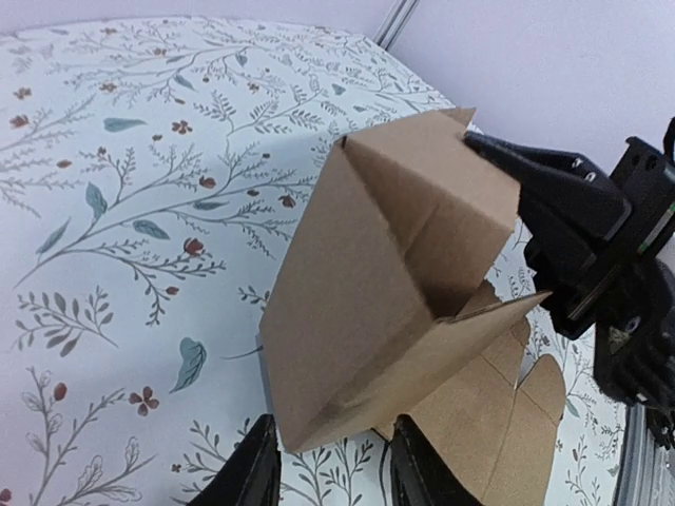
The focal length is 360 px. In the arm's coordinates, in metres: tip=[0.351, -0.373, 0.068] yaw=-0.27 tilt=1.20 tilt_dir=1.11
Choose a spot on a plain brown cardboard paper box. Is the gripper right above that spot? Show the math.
Plain brown cardboard paper box: at (408, 220)
Where the gripper would land: (269, 457)
Offset right in the image ≈ 0.005 m
Offset up in the image ≈ 0.051 m
Image right, in the arm's axes = (cos(yaw), sin(yaw)) = (cos(-0.27), sin(-0.27)) = (0.964, -0.267)
Image up, in the arm's axes = (-sin(yaw), cos(yaw)) = (0.267, 0.964)
Move = offset right * image right + offset up * image up = 0.005 * (0.964, -0.267) + 0.051 * (0.267, 0.964) = (0.018, 0.048) m
Goal = tip + move = (0.351, -0.373) + (0.018, 0.048) = (0.369, -0.325) m
Distance to move = sqrt(0.018^2 + 0.048^2) = 0.051 m
Lined up (within 0.02 m)? 0.051 >= 0.02, so no
